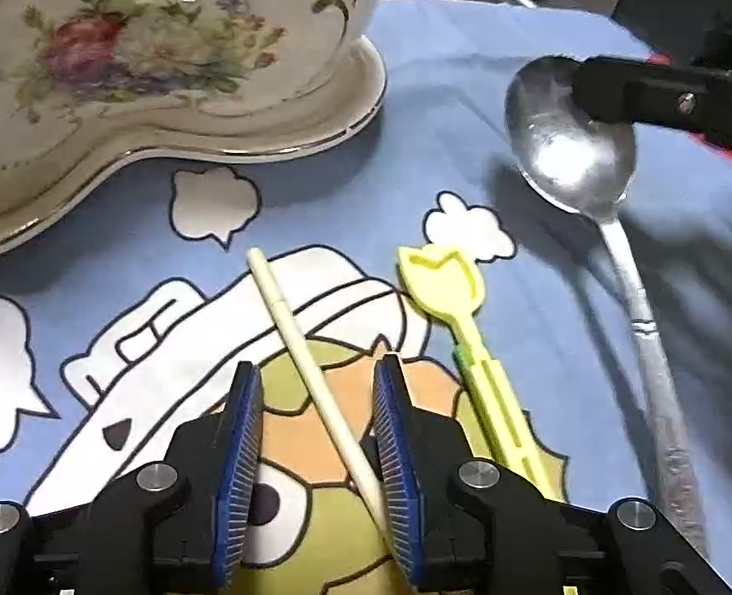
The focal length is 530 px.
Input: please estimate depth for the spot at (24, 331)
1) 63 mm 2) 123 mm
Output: 2) 123 mm
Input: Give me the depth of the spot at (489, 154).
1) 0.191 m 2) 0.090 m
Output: 1) 0.191 m
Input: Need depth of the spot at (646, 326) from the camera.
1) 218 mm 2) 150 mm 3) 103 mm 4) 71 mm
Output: 2) 150 mm
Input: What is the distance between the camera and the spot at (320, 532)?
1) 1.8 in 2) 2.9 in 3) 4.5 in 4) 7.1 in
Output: 3) 4.5 in
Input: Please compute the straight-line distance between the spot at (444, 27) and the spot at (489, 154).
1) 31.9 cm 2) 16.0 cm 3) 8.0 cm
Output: 3) 8.0 cm
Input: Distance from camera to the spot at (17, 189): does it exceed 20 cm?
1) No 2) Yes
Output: 1) No
